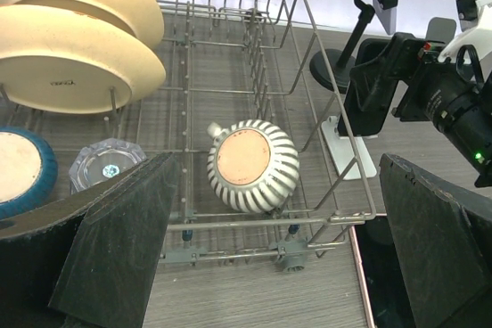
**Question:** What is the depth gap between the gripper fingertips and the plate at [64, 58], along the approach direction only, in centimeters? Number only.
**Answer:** 16.2

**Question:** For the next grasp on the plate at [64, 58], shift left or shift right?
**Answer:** left

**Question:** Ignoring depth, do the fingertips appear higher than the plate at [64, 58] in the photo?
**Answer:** no

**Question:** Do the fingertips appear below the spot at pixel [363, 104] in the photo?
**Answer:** yes

